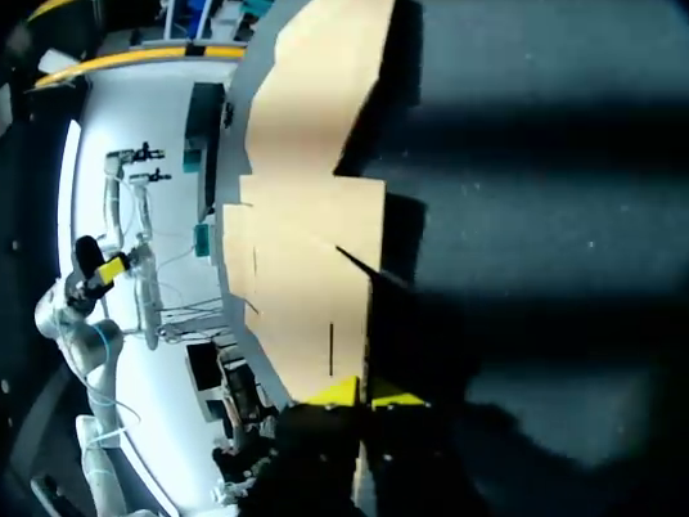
Question: So how far away from us is the spot at (170, 106) in this picture? Measure in metres. Format: JSON
Answer: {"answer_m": 2.31}

Question: distance from the spot at (198, 286) to the spot at (175, 136)? Measure in metres. Format: JSON
Answer: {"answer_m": 1.77}

Question: Quick one: depth of the spot at (175, 136)? Measure in metres. Format: JSON
Answer: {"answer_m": 2.43}

Question: What's the distance between the spot at (170, 106) and the spot at (242, 378)? Measure in metres. Format: JSON
Answer: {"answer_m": 3.15}

Question: What distance is there between the spot at (480, 440) and the spot at (165, 452)? Measure in metres. Format: JSON
Answer: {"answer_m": 4.37}

